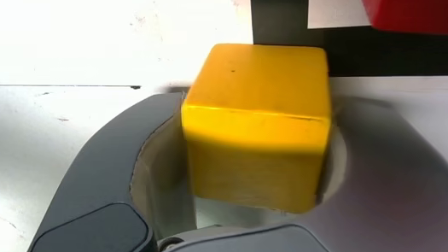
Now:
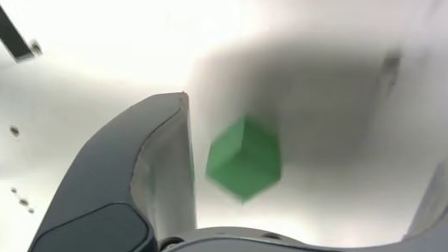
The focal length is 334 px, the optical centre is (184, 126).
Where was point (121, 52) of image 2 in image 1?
[65, 112]
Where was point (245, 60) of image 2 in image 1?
hidden
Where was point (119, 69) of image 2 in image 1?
[61, 130]
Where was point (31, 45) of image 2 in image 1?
out of view
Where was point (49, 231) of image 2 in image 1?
on the gripper
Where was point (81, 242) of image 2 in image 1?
on the gripper
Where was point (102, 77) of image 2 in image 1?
[39, 132]
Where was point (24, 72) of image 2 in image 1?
out of view
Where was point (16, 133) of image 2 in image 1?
out of view
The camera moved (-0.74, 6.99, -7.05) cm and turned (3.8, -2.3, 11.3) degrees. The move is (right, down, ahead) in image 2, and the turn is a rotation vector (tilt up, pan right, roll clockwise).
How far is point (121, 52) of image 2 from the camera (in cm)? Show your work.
Match in image 1: (65, 112)
Lens distortion: small
Without the rotation = (65, 112) rotated by (-3.8, 2.3, -11.3) degrees = (81, 156)
Shift in y = 156 − 52 = 104 px
Pixels from centre = 156 − 126 = 30 px
Depth = (focal length × move down − pixels from centre × move ahead) ÷ shift = (334 × 6.99 − 30 × (-7.05)) ÷ 104 = (2334.66 − (-211.5)) ÷ 104 = 2546.16 ÷ 104 = 24.5 cm
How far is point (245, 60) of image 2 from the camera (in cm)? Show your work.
Match in image 1: hidden, so can't triangulate
Depth ≈ 22.8 cm
